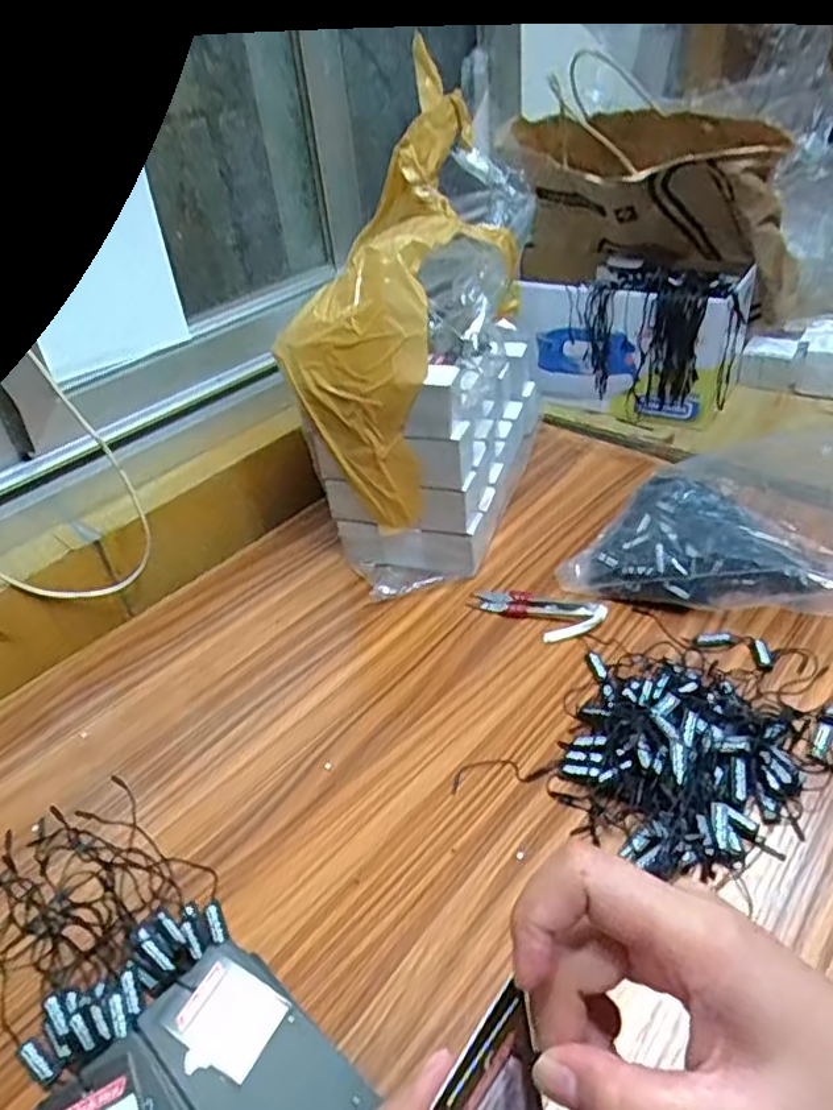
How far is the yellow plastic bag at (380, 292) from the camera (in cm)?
57.5
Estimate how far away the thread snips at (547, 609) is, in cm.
57.9
